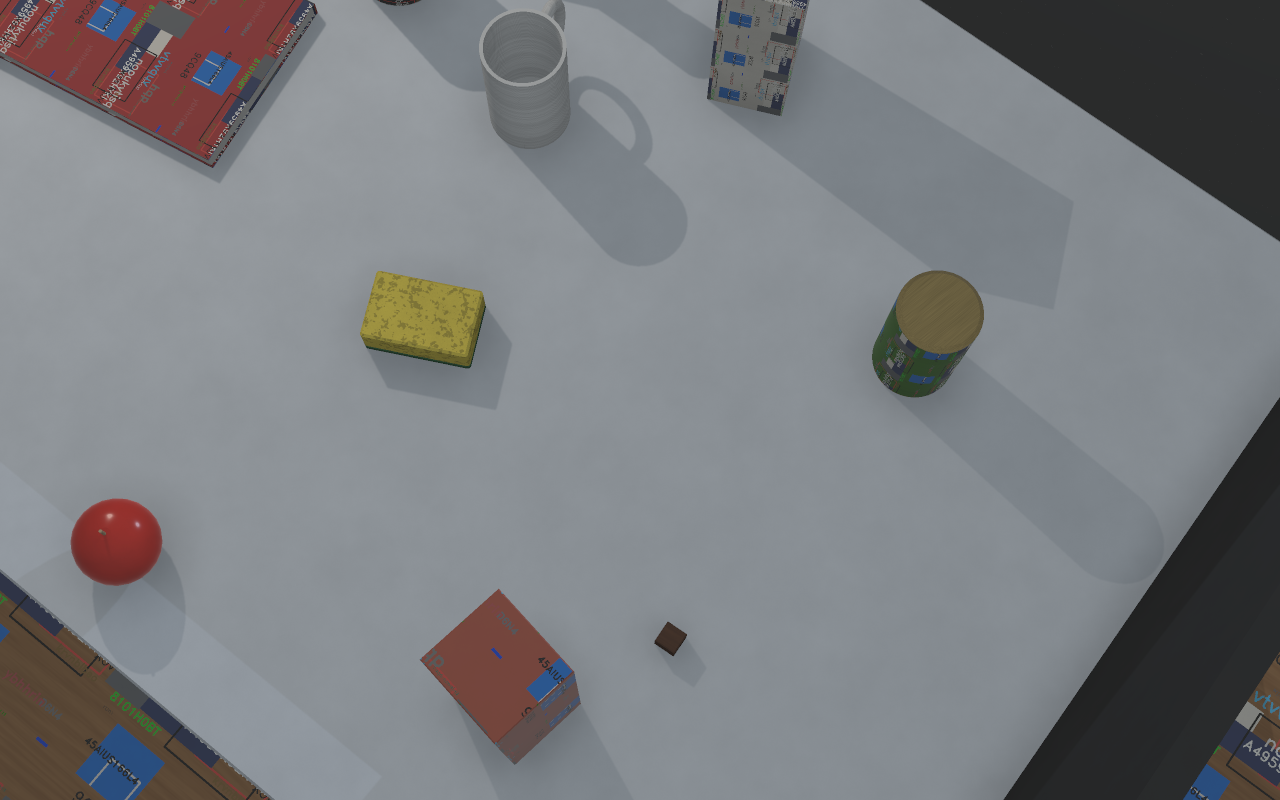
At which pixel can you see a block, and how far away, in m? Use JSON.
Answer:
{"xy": [670, 638], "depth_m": 1.204}

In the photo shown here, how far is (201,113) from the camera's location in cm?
132.5

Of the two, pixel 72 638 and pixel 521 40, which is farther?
pixel 72 638

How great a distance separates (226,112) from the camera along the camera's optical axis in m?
1.33

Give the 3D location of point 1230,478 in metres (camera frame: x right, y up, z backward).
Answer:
(0.464, -0.062, -1.240)

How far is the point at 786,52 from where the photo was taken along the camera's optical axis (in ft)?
4.09

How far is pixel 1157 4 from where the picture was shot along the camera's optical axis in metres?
1.39

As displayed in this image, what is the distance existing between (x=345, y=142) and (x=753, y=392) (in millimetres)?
406

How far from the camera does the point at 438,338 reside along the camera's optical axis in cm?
125.4

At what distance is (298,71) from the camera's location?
1.35m

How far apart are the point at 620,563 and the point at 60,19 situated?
66.9cm

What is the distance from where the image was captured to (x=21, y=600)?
1826 mm

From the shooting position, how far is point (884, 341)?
1.23 m

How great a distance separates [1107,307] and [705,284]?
33.3 centimetres

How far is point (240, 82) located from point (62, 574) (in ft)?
1.42

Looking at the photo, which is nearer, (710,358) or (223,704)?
(223,704)

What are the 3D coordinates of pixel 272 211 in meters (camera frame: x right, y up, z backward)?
(-0.307, 0.158, -1.318)

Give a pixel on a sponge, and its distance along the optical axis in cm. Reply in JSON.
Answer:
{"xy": [423, 319], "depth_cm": 125.8}

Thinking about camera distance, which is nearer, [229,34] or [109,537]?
[109,537]
